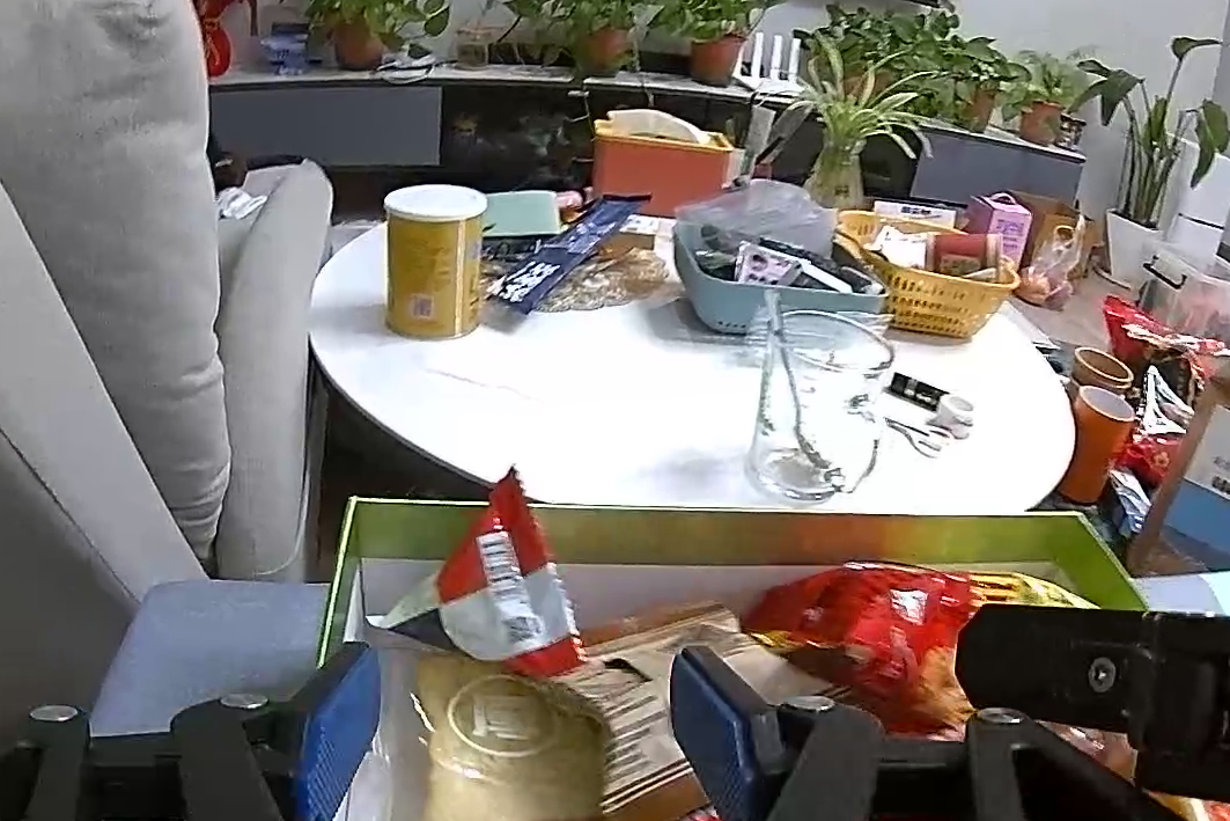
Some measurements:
Taking its longest dimension, the yellow can measures about 133 mm.
The true width of the yellow can is 77 mm.
From where the picture was taken, the wicker basket at [927, 303] is about 791 mm away.
